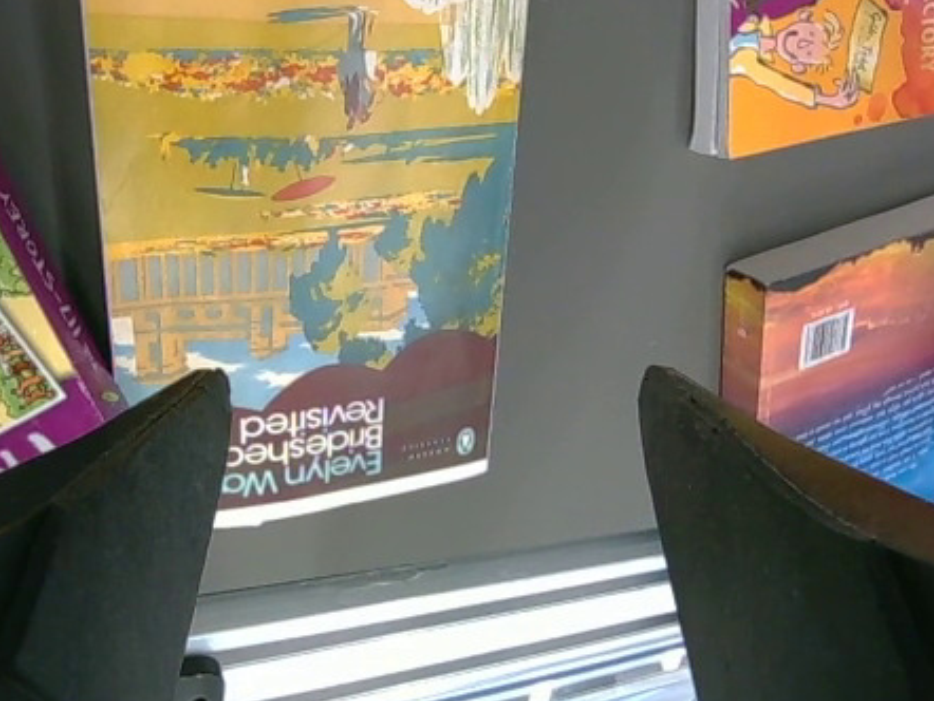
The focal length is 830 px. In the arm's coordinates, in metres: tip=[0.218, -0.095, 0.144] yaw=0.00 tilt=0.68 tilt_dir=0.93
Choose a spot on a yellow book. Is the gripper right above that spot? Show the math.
Yellow book: at (301, 180)
Going straight down, the gripper lands at: (274, 236)
Offset right in the image ~ 0.009 m
Offset up in the image ~ 0.016 m
Image right, in the arm's axes = (cos(yaw), sin(yaw)) = (cos(0.00), sin(0.00)) = (1.000, 0.000)
Image up, in the arm's axes = (-sin(yaw), cos(yaw)) = (0.000, 1.000)
Move = offset right * image right + offset up * image up = 0.009 * (1.000, 0.000) + 0.016 * (0.000, 1.000) = (0.009, 0.016) m
New position = tip + move = (0.218, -0.095) + (0.009, 0.016) = (0.227, -0.079) m
Length of the move = sqrt(0.009**2 + 0.016**2) = 0.018 m
Lined up (within 0.02 m)? 0.018 < 0.02, so yes
